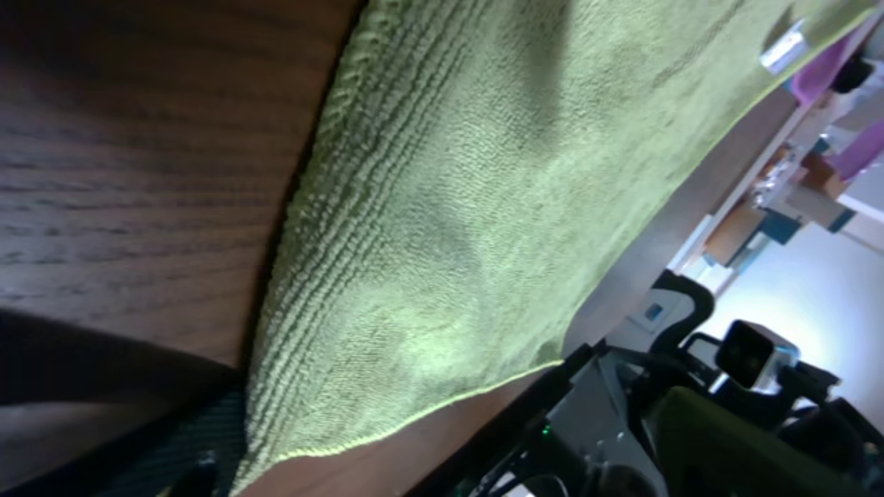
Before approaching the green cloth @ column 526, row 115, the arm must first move 2.2 centimeters right and 5.2 centimeters up.
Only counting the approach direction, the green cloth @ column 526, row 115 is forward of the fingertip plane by 4.8 centimeters.
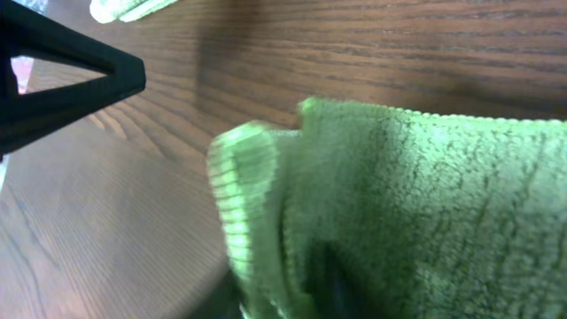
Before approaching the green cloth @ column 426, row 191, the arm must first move 5.2 centimeters right and 1.8 centimeters up.
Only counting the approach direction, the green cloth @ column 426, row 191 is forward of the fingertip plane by 1.7 centimeters.
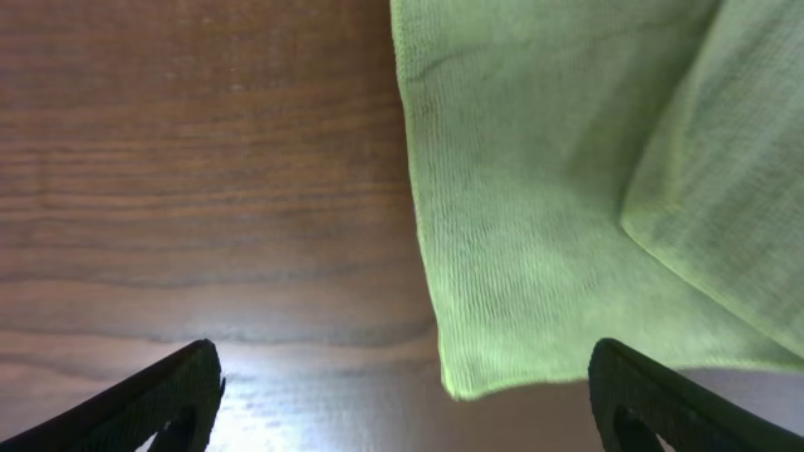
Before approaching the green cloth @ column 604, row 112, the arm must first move 8.7 centimeters right and 4.3 centimeters up.
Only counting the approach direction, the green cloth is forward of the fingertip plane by 10.5 centimeters.
